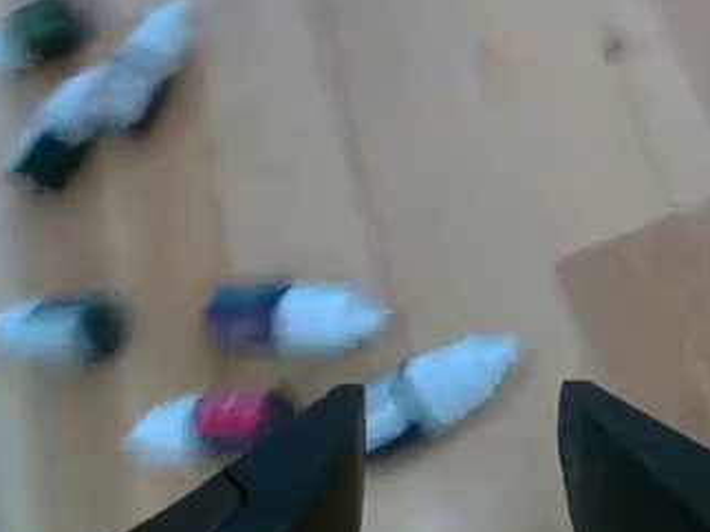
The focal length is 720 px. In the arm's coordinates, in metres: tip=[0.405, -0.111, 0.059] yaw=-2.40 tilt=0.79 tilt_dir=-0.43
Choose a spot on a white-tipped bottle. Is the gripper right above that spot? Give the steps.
White-tipped bottle: pixel (442, 380)
Where the gripper would land: (547, 468)
Error right in the picture ≈ -0.019 m
Error up in the picture ≈ 0.018 m
Picture right, in the arm's axes = (cos(yaw), sin(yaw)) = (cos(-2.40), sin(-2.40)) = (-0.737, -0.675)
Picture up, in the arm's axes = (-sin(yaw), cos(yaw)) = (0.675, -0.737)
Move = error right × picture right + error up × picture up = -0.019 × (-0.737, -0.675) + 0.018 × (0.675, -0.737) = (0.026, 0.000) m
New position = tip + move = (0.405, -0.111) + (0.026, 0.000) = (0.431, -0.111) m
Distance to move = √(0.026² + 0.000²) = 0.026 m
Lined up (within 0.02 m)? 0.026 ≥ 0.02, so no
